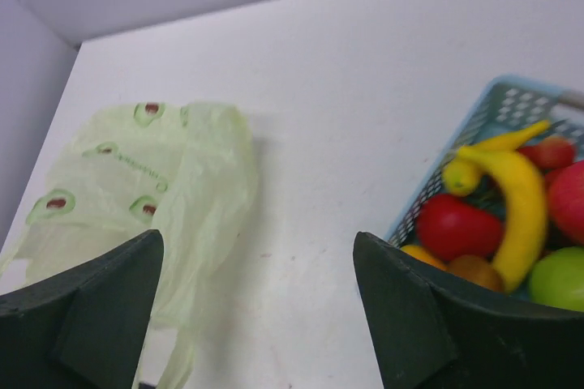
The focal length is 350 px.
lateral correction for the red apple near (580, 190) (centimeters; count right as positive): 26.3
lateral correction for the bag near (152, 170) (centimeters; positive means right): -17.0
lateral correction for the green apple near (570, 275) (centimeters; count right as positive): 25.7
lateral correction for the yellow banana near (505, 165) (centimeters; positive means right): 23.7
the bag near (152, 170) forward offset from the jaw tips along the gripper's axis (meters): 0.303
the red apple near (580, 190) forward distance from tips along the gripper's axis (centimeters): 10.3
